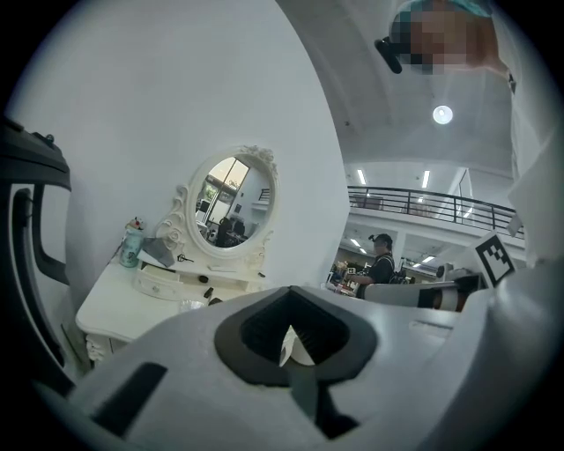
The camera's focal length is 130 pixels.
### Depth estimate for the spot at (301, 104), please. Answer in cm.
92.0 centimetres

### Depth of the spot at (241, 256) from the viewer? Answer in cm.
79.8 centimetres

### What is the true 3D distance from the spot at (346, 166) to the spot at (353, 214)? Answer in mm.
2418 millimetres

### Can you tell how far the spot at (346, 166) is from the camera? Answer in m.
4.873 metres

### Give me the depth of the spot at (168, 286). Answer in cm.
35.5 centimetres

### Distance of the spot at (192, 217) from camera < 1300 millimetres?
yes

